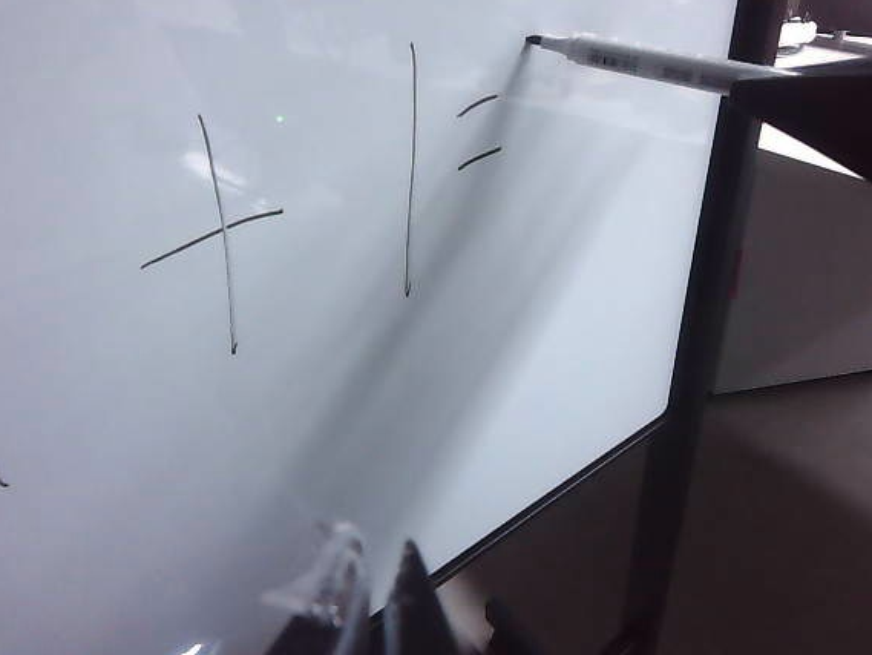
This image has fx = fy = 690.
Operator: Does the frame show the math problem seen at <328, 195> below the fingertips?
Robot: no
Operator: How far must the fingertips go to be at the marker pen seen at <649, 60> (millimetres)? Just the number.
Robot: 299
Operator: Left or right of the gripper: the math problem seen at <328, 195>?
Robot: left
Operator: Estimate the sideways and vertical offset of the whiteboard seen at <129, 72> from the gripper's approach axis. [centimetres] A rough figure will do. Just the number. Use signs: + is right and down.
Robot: [-10, -3]
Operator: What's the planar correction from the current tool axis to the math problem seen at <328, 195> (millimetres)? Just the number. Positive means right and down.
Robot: [-46, 36]
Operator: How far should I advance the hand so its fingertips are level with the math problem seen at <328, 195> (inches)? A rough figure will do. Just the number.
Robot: 9
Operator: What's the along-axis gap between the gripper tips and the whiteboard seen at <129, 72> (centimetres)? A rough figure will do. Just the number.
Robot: 18
